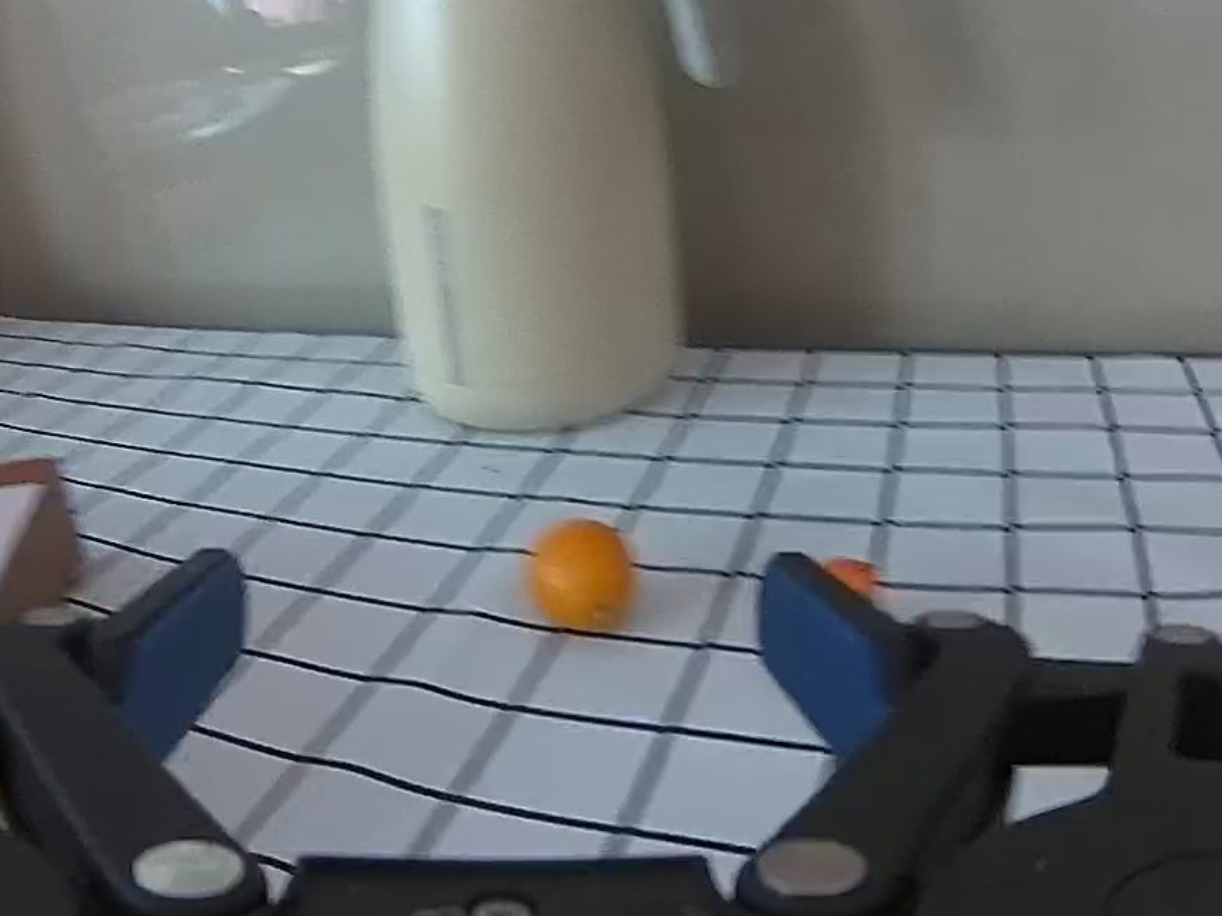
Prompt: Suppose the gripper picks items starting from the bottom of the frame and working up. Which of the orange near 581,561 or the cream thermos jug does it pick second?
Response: the cream thermos jug

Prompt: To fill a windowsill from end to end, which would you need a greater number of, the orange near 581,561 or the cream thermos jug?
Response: the orange

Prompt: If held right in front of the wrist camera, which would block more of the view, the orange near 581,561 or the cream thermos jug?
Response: the cream thermos jug

